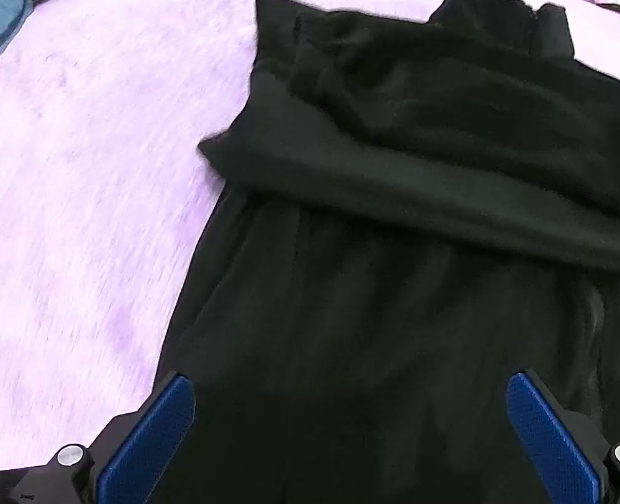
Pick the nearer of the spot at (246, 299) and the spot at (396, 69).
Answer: the spot at (246, 299)
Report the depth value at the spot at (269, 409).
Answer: 17cm
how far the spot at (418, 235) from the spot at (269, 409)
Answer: 13cm
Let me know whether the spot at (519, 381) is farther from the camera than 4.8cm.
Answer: yes
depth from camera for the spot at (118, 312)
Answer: 20cm
